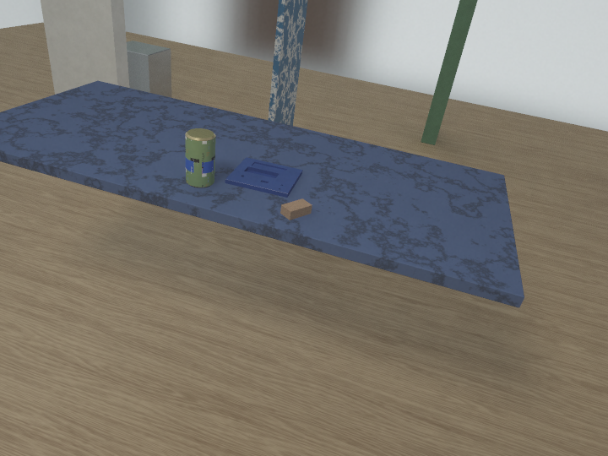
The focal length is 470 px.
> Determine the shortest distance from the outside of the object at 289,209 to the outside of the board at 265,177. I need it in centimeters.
5.0
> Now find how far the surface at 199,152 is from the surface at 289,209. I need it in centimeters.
23.6
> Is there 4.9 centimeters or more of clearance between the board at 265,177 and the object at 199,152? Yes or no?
No
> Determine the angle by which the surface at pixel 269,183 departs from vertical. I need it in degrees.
88
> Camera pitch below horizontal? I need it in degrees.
32
